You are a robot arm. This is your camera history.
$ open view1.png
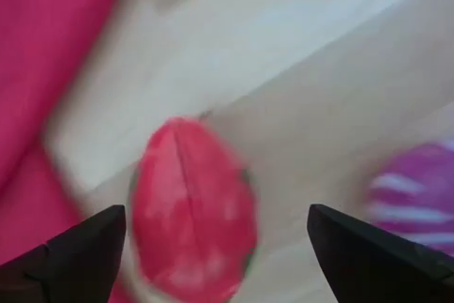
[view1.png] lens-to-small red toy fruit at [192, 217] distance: 10 cm
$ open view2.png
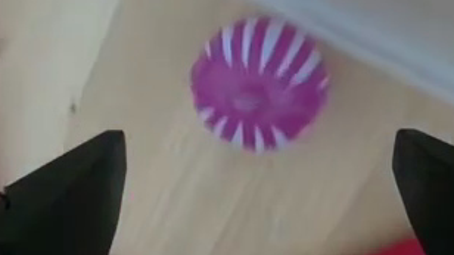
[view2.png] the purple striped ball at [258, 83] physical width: 5 cm
